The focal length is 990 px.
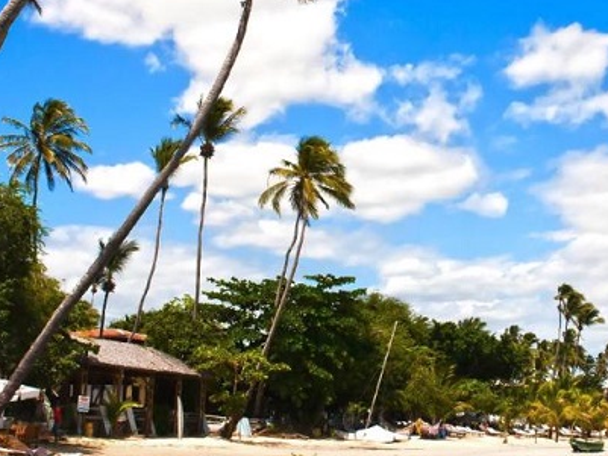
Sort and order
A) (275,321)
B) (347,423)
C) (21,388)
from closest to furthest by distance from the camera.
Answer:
(21,388) → (275,321) → (347,423)

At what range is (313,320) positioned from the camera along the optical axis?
58.1 metres

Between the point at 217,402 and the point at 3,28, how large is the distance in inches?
1522

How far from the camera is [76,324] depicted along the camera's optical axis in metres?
52.6

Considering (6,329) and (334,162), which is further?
(334,162)

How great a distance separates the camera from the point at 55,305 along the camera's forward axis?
142 feet

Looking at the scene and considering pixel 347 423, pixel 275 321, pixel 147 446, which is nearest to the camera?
pixel 147 446

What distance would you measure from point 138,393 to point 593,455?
94.8 ft

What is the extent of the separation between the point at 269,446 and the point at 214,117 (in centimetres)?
2018

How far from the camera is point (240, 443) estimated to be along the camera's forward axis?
50046 mm

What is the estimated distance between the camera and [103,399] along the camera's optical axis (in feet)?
166

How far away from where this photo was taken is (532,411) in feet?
248

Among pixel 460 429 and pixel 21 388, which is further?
pixel 460 429

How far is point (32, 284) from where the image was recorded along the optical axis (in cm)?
4060

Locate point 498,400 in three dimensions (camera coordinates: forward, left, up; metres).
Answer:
(80.71, -15.53, -13.76)

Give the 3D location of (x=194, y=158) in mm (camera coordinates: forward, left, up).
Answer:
(62011, 6832, 4391)

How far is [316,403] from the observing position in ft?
198

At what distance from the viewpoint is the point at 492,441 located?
72073 millimetres

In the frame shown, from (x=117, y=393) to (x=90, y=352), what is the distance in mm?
7122

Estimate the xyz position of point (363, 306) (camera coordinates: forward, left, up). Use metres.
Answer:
(64.72, -3.82, -5.05)

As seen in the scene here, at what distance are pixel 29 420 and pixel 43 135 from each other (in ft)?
66.9

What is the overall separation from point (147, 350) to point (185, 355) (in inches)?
223
